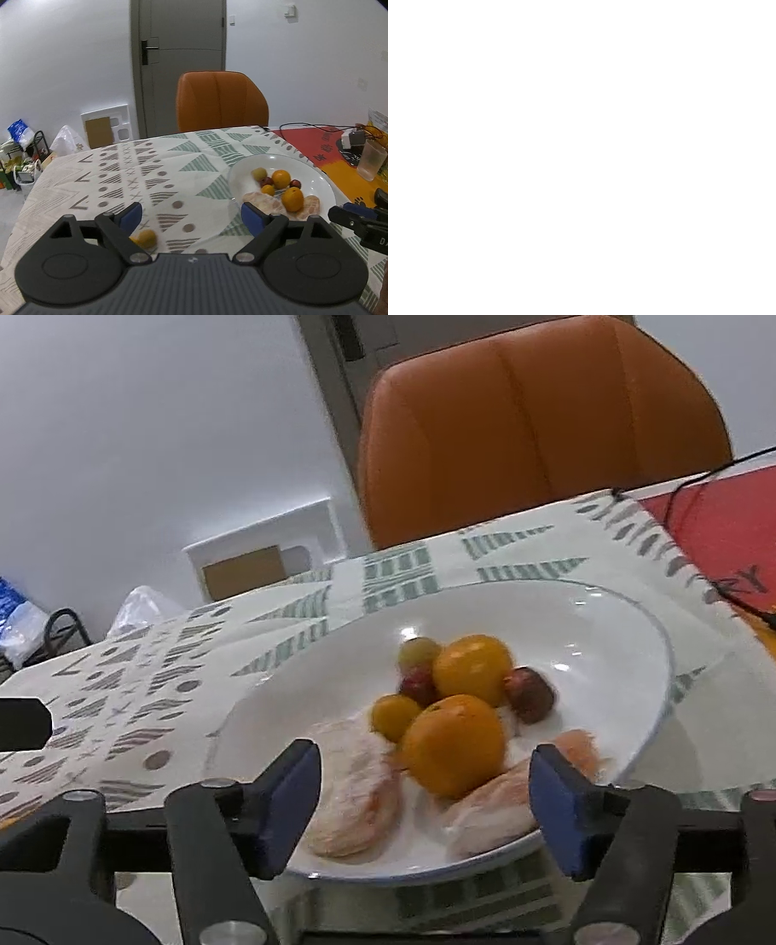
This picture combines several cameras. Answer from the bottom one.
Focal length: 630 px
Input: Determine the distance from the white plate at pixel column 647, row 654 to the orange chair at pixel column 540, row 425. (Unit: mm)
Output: Around 603 mm, point to point.
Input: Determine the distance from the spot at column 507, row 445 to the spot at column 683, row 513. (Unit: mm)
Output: Around 358 mm, point to point.
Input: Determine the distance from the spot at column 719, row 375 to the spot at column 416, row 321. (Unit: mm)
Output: Around 787 mm, point to point.
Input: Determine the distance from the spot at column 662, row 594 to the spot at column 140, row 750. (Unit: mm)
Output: Around 317 mm, point to point.
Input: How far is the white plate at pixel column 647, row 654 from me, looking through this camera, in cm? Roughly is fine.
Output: 24 cm.
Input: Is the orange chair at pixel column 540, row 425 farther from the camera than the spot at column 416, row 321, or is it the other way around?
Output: The spot at column 416, row 321 lies farther out.
